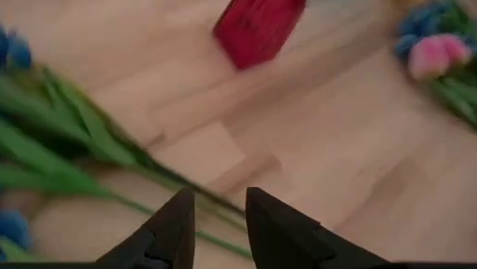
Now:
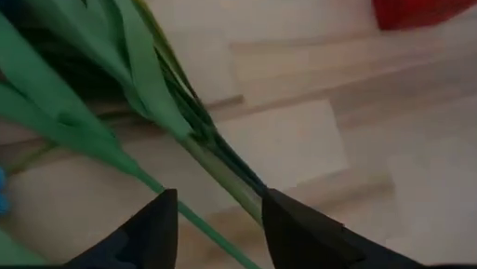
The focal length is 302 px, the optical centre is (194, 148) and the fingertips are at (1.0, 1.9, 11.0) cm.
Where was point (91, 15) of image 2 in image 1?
[59, 113]
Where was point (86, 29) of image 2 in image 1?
[57, 121]
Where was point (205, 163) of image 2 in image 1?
[153, 178]
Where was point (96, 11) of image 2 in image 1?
[62, 111]
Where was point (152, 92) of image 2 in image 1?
[105, 144]
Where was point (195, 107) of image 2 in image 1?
[136, 146]
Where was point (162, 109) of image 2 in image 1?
[115, 150]
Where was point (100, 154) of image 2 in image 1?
[85, 188]
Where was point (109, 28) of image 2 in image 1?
[72, 118]
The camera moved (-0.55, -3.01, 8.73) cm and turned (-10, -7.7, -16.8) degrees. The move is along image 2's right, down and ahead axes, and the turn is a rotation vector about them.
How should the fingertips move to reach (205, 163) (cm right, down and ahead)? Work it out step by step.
Match in image 1: (153, 178)
Lens distortion: small
Without the rotation = (153, 178) rotated by (10, 7.7, 16.8) degrees = (194, 119)
Disparity in y = 119 - 163 = -44 px
Pixels from centre = 119 - 148 = -29 px
Depth = (focal length × move down - pixels from centre × move ahead) / disparity = (302 × (-3.01) - (-29) × 8.73) / (-44) = (-909.02 - (-253.17)) / (-44) = -655.85 / (-44) = 14.9 cm
Right of the camera = (x - centre x) × depth / focal length = (205 - 194) × 14.9 / 302 = 0.5 cm
Down from the camera = (y - centre y) × depth / focal length = (163 - 148) × 14.9 / 302 = 0.7 cm
Offset = (right, down, depth) - fingertips = (0.5, 0.7, 14.9) - (1.0, 1.9, 11.0) = (-0.5, -1.2, 3.9) cm
Between the fingers? no
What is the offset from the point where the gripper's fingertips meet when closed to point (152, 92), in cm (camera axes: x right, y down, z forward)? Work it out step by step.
Match in image 1: (105, 144)
Lens distortion: small
Without the rotation = (105, 144) rotated by (10, 7.7, 16.8) degrees = (158, 72)
Disparity in y = 72 - 92 = -20 px
Pixels from centre = 72 - 148 = -76 px
Depth = (focal length × move down - pixels from centre × move ahead) / disparity = (302 × (-3.01) - (-76) × 8.73) / (-20) = (-909.02 - (-663.48)) / (-20) = -245.54 / (-20) = 12.3 cm
Right of the camera = (x - centre x) × depth / focal length = (152 - 194) × 12.3 / 302 = -1.7 cm
Down from the camera = (y - centre y) × depth / focal length = (92 - 148) × 12.3 / 302 = -2.3 cm
Offset = (right, down, depth) - fingertips = (-1.7, -2.3, 12.3) - (1.0, 1.9, 11.0) = (-2.7, -4.2, 1.3) cm
Between the fingers? no
